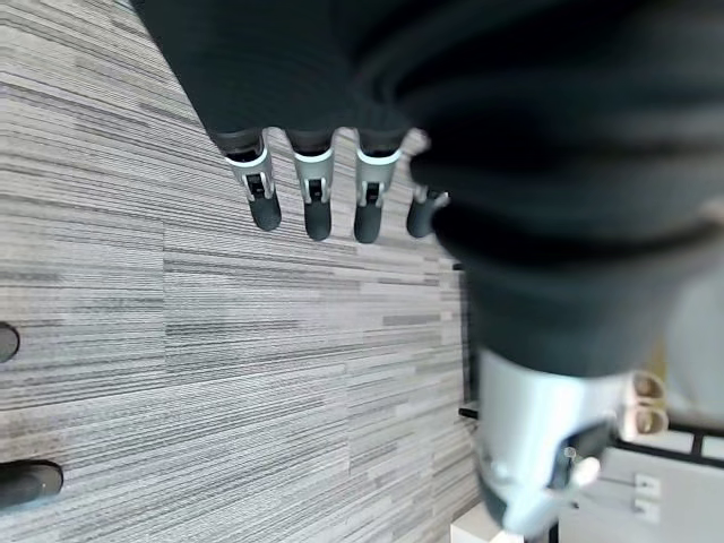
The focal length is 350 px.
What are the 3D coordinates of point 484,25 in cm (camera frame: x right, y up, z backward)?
(1.5, 3.4, -4.4)

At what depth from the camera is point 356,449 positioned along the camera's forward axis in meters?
0.930

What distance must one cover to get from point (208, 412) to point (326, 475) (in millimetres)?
354

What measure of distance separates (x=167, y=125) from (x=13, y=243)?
303mm

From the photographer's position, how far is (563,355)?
2.19 inches

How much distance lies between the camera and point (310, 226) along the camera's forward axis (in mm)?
169

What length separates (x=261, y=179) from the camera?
0.448 ft

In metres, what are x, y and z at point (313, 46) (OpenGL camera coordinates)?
(-0.009, 0.043, -0.060)

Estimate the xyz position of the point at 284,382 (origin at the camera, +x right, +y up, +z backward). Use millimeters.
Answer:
(-188, -199, -783)

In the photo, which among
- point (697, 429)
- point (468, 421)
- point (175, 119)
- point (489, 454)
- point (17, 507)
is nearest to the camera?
point (489, 454)

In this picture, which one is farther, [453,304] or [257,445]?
[453,304]

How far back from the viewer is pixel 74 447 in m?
0.519

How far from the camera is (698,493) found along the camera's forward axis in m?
1.449

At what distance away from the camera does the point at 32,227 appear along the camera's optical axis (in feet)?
1.611

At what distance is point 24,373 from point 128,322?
0.464 feet

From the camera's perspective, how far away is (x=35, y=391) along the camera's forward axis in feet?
1.610

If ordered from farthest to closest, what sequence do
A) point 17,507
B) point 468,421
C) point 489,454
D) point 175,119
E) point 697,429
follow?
point 468,421 → point 697,429 → point 175,119 → point 17,507 → point 489,454

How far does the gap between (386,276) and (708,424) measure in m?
1.034

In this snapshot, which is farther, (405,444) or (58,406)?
(405,444)

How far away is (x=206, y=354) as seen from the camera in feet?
2.181

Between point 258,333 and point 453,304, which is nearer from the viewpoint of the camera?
point 258,333

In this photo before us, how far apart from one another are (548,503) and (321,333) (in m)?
0.793

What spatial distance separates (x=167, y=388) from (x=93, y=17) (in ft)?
2.012
